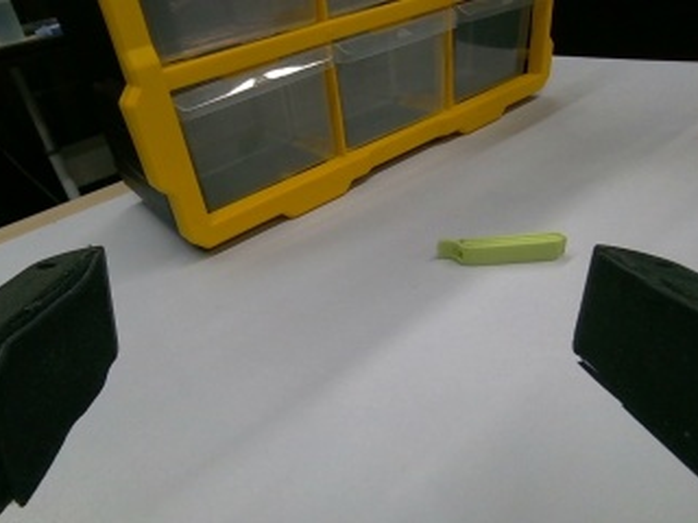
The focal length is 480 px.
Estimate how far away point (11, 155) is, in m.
1.502
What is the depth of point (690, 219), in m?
0.273
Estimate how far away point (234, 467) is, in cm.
18.6
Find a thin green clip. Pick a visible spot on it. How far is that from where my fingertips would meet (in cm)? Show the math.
Where the fingertips would meet: at (352, 293), depth ≈ 11.4 cm
Thin green clip: at (522, 247), depth ≈ 25.9 cm
Ahead = object depth - fingertip depth = 25.9 - 11.4 = 14.5 cm
Right of the fingertips ≈ 10.5 cm
Down from the fingertips ≈ -1.5 cm
Distance = √(ahead² + right² + down²) = √(14.5² + 10.5² + (-1.5)²) = 18.0 cm
